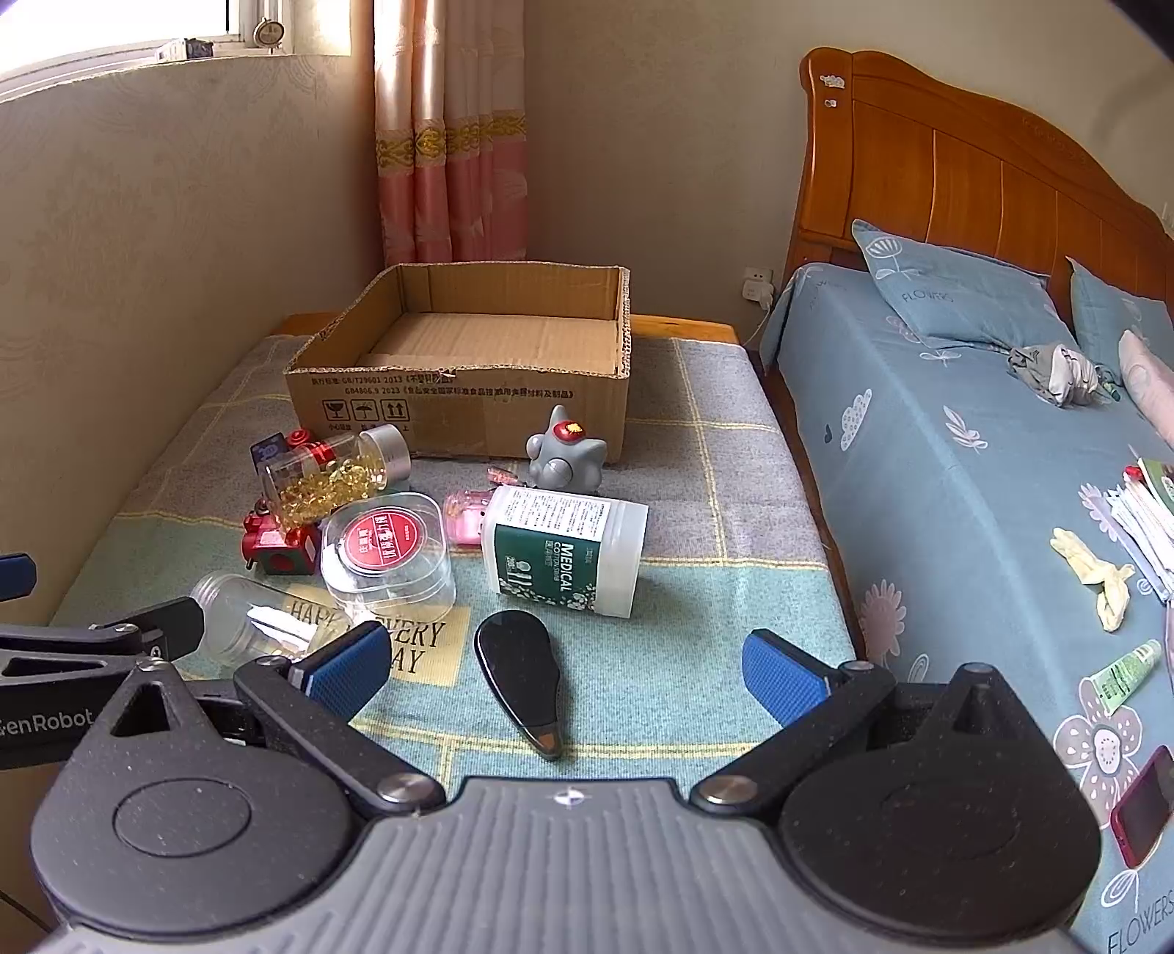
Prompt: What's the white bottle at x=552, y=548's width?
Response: I'd put it at 8.1 cm.

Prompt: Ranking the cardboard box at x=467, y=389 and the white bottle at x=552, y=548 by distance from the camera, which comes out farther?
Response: Farther: the cardboard box

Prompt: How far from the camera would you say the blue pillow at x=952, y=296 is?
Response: Estimated at 94.2 cm.

